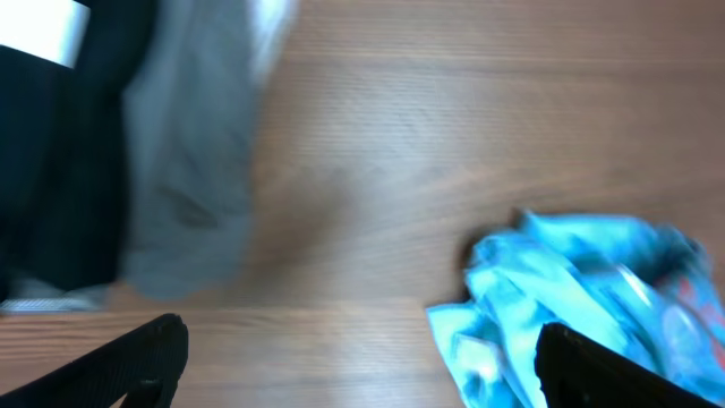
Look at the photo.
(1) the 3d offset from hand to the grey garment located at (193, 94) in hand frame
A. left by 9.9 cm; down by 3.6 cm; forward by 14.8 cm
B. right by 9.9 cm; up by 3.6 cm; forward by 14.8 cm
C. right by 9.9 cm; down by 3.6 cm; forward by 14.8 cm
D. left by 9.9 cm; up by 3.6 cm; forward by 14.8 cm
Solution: D
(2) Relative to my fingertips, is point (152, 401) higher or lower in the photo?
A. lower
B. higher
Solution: A
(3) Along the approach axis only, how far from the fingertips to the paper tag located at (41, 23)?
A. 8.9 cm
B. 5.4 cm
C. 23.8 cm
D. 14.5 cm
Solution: A
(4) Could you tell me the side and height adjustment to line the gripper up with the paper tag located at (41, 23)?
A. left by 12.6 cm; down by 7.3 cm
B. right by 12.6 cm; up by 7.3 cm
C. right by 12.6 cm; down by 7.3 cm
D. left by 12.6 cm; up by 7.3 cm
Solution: D
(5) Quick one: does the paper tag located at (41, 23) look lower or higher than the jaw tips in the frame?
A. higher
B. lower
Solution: A
